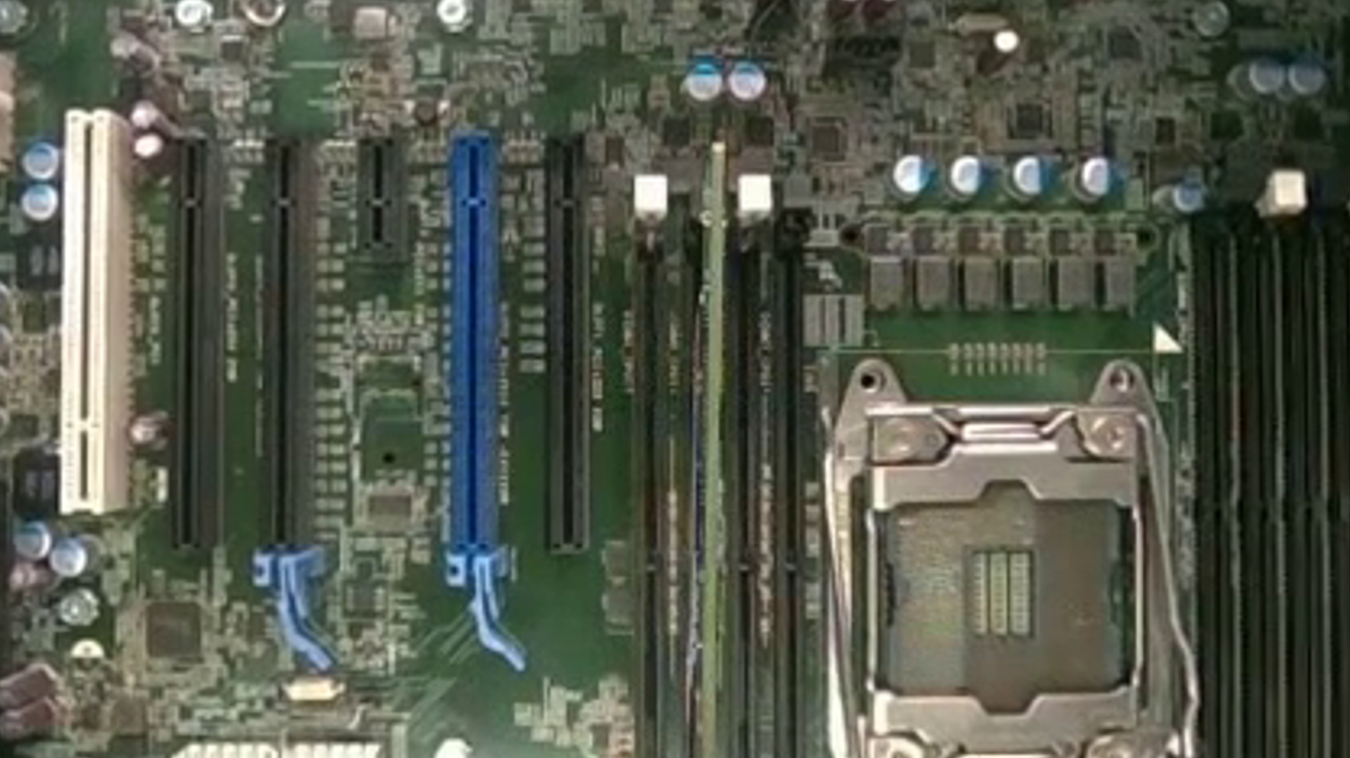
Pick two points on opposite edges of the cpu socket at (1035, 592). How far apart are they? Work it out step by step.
Physical size ≈ 7.8 cm
Edge pixels: (830, 592), (1176, 592)
Size in pixels = 1176 − 830 = 346 px
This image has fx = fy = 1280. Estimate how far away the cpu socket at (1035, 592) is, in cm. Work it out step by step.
Distance from the camera = focal length × physical size / size in pixels = 1280 × 7.8 / 346 = 28.9 cm
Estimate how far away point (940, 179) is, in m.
0.28
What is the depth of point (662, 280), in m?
0.28
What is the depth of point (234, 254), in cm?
28.4
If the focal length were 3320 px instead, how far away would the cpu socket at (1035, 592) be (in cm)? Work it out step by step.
Distance from the camera = focal length × physical size / size in pixels = 3320 × 7.8 / 346 = 74.8 cm
